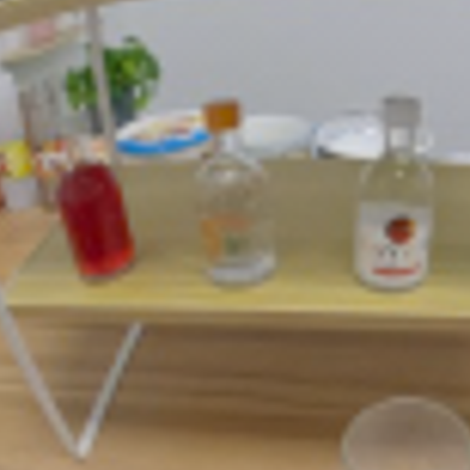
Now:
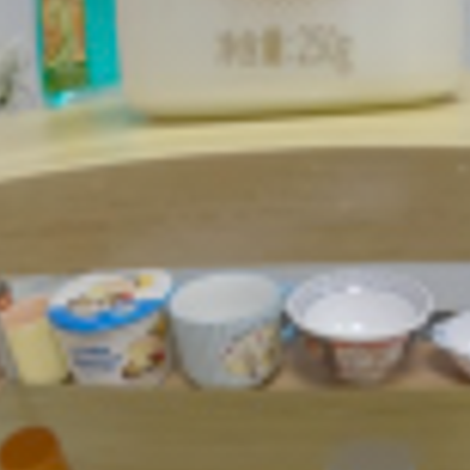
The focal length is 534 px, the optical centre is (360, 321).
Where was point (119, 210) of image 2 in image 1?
out of view
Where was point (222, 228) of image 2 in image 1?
out of view
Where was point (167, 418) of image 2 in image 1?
hidden
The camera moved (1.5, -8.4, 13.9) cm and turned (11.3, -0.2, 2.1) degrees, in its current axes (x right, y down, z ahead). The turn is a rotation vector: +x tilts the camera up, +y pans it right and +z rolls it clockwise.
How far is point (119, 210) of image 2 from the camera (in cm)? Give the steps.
In image 1: out of view, so can't triangulate
Estimated depth ≈ 4.5 cm
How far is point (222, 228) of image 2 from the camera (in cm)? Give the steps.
In image 1: out of view, so can't triangulate
Estimated depth ≈ 4.6 cm
